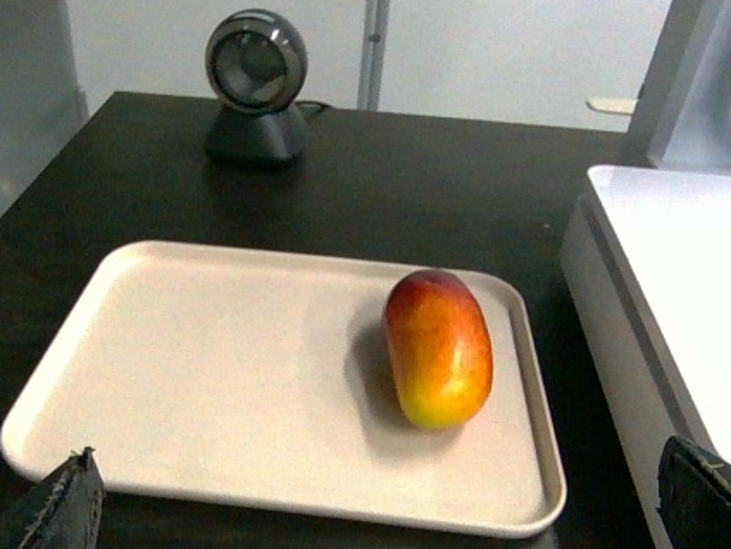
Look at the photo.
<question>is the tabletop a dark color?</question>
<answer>Yes, it's dark</answer>
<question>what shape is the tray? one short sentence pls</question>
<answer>The tray is a rectangle with rounded corners.</answer>
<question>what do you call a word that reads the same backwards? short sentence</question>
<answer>It's called a palindrome.</answer>
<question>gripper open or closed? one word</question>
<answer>Open</answer>
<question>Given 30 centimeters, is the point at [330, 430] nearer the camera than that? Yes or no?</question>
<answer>No.</answer>
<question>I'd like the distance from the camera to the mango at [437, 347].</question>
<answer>38.4 centimeters.</answer>
